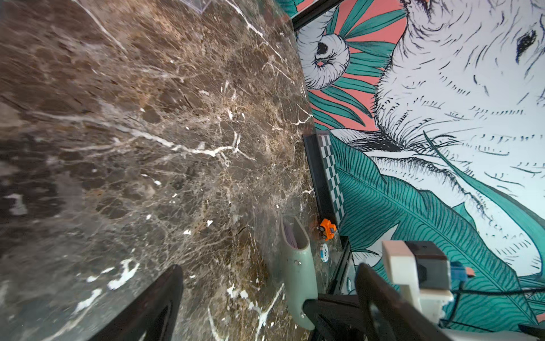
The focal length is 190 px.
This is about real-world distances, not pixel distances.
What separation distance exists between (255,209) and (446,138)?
558mm

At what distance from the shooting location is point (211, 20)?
0.930 feet

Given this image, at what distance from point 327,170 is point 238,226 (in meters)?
0.32

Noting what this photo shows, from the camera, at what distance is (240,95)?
31.0 centimetres

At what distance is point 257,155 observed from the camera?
31.7 cm

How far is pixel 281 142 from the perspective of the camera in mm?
395

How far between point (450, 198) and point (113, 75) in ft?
2.43

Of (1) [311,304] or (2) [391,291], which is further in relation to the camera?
(1) [311,304]

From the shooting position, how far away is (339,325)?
0.22m

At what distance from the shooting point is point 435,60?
1.648 ft

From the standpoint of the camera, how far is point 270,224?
0.31m

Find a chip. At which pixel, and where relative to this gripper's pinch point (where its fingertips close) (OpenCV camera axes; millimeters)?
(324,251), offset (139, 144, 368)

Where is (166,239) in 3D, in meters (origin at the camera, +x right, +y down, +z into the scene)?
(-0.091, 0.064, 0.175)

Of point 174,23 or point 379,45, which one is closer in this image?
point 174,23

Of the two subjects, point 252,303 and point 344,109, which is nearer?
point 252,303

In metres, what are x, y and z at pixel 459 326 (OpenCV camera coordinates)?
(0.552, 0.432, 0.547)

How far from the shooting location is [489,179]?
0.47 meters

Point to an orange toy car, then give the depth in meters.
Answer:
(327, 229), 0.470 meters

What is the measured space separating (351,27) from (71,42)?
0.69 metres
